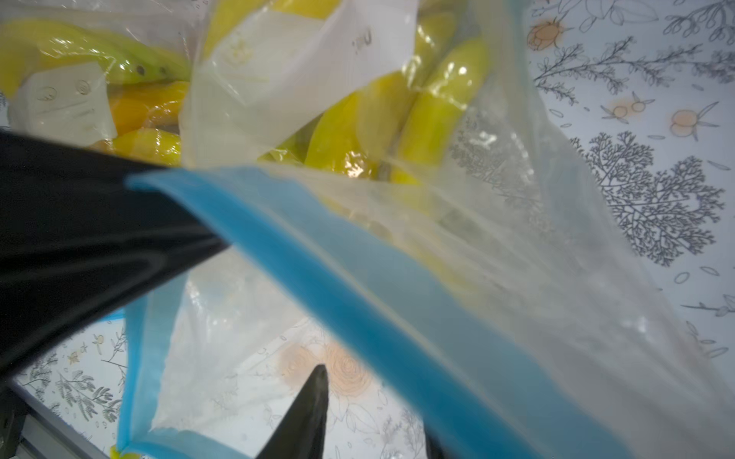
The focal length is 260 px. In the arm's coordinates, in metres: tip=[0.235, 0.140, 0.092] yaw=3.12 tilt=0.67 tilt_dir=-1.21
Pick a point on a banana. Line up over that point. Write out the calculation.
Banana: at (67, 45)
Spot straight below the gripper: (407, 331)
Gap right in the picture ≈ -0.226 m
Gap up in the picture ≈ 0.183 m
Picture right, in the arm's axes = (cos(yaw), sin(yaw)) = (cos(3.12), sin(3.12)) = (-1.000, 0.022)
Picture up, in the arm's axes = (-sin(yaw), cos(yaw)) = (-0.022, -1.000)
Move = gap right * picture right + gap up * picture up = -0.226 * (-1.000, 0.022) + 0.183 * (-0.022, -1.000) = (0.222, -0.188) m
Goal = tip + move = (0.235, 0.140) + (0.222, -0.188) = (0.457, -0.048) m
Distance to move = sqrt(0.222^2 + (-0.188)^2) = 0.291 m
Lined up to begin with (within 0.02 m)? 0.291 >= 0.02, so no
